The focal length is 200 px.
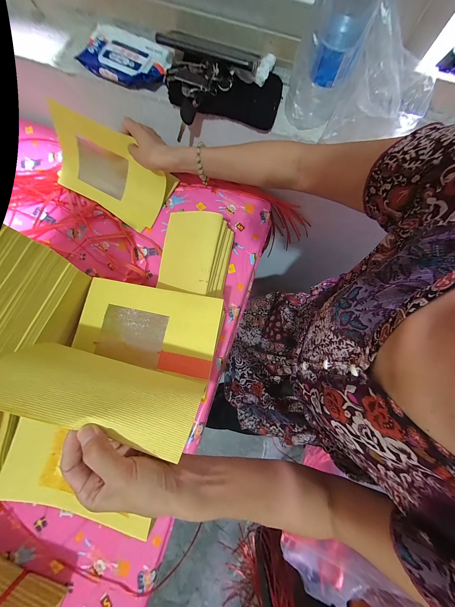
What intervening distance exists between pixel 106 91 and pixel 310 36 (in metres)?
0.392

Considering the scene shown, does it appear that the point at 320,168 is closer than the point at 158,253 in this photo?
Yes

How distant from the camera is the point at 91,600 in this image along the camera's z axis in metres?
0.340

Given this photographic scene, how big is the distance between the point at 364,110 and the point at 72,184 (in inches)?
22.96

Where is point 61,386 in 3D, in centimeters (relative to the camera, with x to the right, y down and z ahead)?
(-17.4, 8.7, 21.2)

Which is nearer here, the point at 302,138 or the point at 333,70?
the point at 333,70

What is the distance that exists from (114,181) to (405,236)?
1.800ft

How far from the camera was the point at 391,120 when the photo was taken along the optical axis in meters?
0.307

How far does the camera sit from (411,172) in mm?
202

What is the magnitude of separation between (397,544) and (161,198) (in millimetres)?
612

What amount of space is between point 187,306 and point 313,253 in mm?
551

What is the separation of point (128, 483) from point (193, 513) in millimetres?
74

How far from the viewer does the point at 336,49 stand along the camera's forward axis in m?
0.276

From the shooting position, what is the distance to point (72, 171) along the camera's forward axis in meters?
0.453

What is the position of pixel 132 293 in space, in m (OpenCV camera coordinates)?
(-0.164, -0.017, 0.349)

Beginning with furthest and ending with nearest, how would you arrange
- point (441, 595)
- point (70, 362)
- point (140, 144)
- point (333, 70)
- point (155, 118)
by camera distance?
point (155, 118) > point (140, 144) > point (333, 70) > point (70, 362) > point (441, 595)

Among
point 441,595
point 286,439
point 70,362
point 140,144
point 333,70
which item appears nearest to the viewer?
point 441,595

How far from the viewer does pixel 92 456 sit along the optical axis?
17.4 cm

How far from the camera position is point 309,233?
60.1 cm

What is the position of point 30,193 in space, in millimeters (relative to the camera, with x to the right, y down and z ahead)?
(-473, -265, 485)

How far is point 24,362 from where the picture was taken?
23.0 centimetres

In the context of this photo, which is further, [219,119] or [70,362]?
[219,119]

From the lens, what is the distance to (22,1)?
40.8 centimetres
